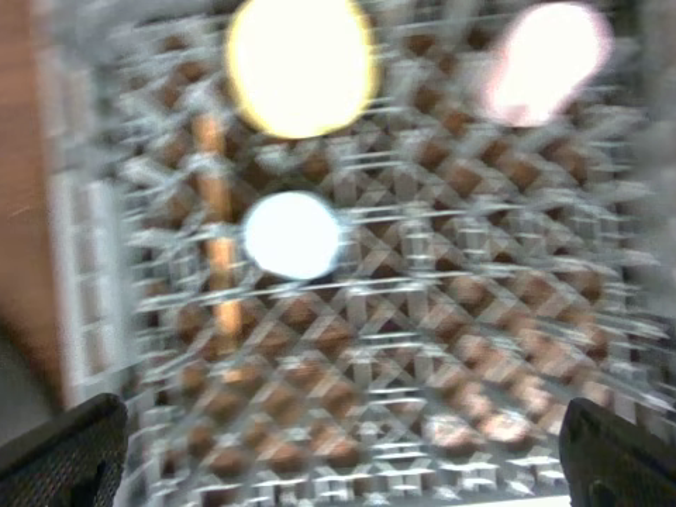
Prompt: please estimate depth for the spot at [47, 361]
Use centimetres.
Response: About 44.2cm.

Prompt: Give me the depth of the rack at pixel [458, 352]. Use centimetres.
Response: About 42.1cm.

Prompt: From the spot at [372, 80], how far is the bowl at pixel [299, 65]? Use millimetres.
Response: About 97mm.

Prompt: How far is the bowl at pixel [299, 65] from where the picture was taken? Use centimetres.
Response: About 34.8cm.

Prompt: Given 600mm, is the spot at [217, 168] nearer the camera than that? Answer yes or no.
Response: Yes.

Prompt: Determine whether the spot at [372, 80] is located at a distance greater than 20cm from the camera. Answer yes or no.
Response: Yes.

